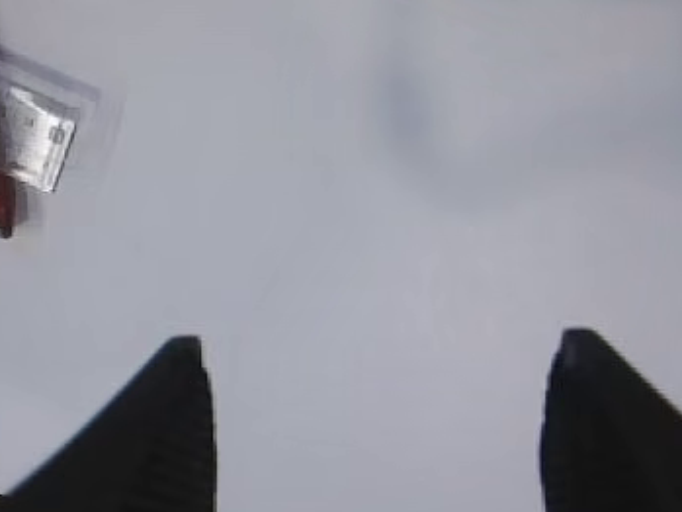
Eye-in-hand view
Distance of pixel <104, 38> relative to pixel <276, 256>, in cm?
Straight-line distance, pixel <276, 256> to pixel <104, 38>: 9.2 centimeters.
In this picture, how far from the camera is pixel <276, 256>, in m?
The distance from the camera to pixel <276, 256> is 0.321 meters.
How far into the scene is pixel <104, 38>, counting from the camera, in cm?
The camera is separated from pixel <104, 38> by 31.6 centimeters.
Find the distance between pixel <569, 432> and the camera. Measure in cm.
Looking through the camera, pixel <569, 432> is about 10.7 centimeters away.
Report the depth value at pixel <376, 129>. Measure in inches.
The range from the camera to pixel <376, 129> is 11.9 inches.
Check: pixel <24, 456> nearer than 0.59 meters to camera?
yes
